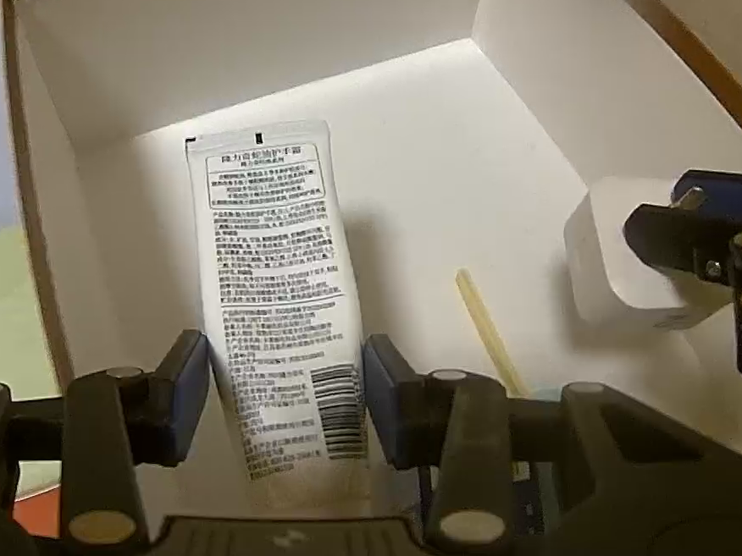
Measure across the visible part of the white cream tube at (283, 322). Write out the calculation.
True size ≈ 3.8 cm
Edges: (205, 331), (359, 314)
Size in the image = √((359 − 205)² + (331 − 314)²) = 155 px
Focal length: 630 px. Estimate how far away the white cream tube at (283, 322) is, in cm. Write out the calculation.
Distance from the camera = focal length × true size ÷ size in the image = 630 × 3.8 ÷ 155 = 15.4 cm
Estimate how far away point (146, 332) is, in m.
0.263
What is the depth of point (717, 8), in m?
0.571
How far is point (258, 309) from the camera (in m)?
0.155
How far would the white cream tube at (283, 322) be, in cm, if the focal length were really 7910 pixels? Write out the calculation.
Distance from the camera = focal length × true size ÷ size in the image = 7910 × 3.8 ÷ 155 = 193.9 cm
